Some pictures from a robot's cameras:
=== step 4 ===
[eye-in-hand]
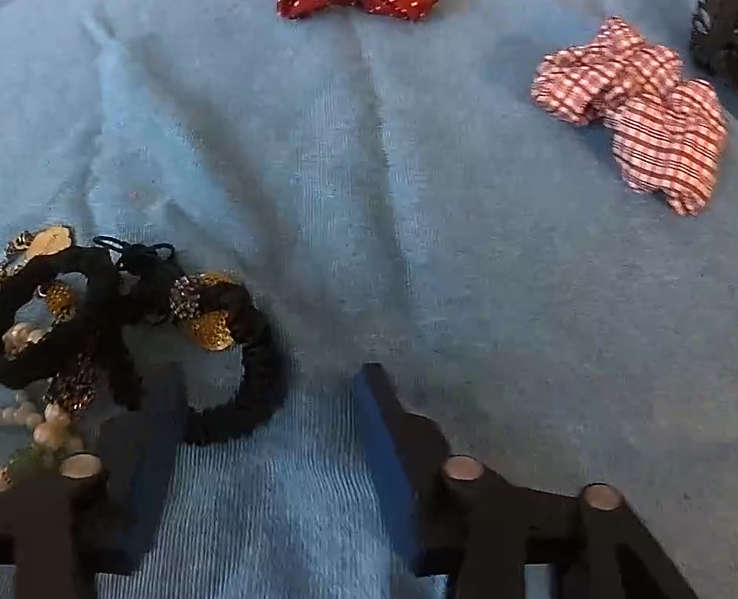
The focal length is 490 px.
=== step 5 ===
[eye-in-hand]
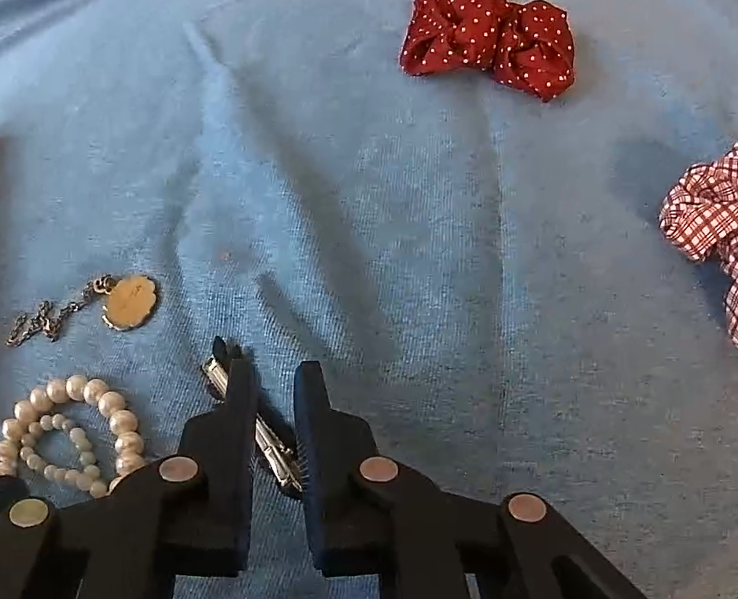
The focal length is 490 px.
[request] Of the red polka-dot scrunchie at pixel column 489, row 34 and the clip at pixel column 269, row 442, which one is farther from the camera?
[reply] red polka-dot scrunchie
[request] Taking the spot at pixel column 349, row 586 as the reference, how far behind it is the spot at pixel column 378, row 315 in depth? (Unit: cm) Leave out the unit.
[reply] 4.6
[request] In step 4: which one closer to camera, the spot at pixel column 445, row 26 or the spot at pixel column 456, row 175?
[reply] spot at pixel column 456, row 175
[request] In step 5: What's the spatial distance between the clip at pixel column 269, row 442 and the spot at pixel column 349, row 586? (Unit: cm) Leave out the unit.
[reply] 5.1
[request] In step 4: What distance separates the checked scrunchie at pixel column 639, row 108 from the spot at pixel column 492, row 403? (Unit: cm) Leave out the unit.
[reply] 11.6
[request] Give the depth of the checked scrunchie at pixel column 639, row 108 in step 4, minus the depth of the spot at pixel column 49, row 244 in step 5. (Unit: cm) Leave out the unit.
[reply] -5.0
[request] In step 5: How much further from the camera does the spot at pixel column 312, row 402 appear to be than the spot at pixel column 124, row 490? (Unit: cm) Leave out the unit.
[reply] 3.6
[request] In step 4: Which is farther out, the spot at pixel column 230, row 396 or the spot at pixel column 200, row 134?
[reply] spot at pixel column 200, row 134
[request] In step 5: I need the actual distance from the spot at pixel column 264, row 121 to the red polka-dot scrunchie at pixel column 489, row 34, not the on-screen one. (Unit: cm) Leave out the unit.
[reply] 11.8
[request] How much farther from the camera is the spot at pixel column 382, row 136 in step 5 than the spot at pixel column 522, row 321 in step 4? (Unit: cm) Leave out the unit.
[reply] 6.4
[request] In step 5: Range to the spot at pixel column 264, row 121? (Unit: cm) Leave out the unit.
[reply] 22.1
